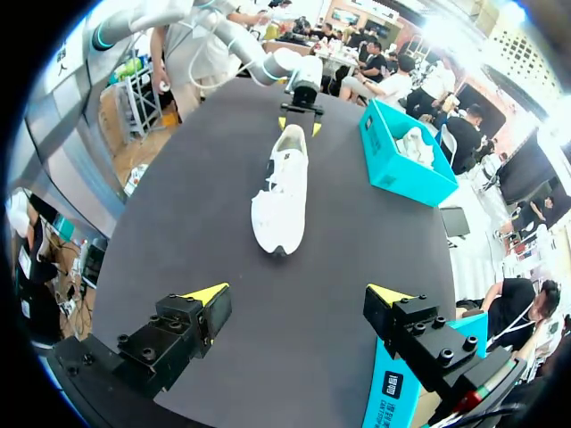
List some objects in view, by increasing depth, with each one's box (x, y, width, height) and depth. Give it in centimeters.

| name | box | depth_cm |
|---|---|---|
| white sneaker | [251, 125, 58, 131] | 33.1 |
| turquoise box | [360, 100, 99, 107] | 50.3 |
| white chair | [441, 124, 17, 41] | 137.8 |

